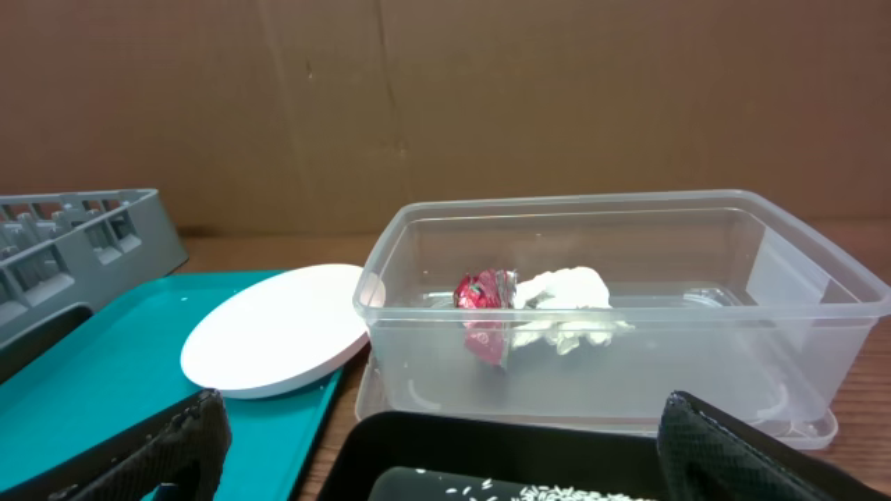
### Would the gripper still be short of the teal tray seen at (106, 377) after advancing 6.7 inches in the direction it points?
Yes.

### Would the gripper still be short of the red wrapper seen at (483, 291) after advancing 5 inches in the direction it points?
Yes.

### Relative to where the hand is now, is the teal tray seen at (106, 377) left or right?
For the teal tray seen at (106, 377), it's left.

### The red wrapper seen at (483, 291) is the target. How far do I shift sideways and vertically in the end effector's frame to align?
You'd move 4 centimetres to the right and 13 centimetres down.

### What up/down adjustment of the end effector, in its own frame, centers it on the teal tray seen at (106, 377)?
The TCP, moving up or down in gripper coordinates to center on the teal tray seen at (106, 377), needs to go 21 centimetres down.

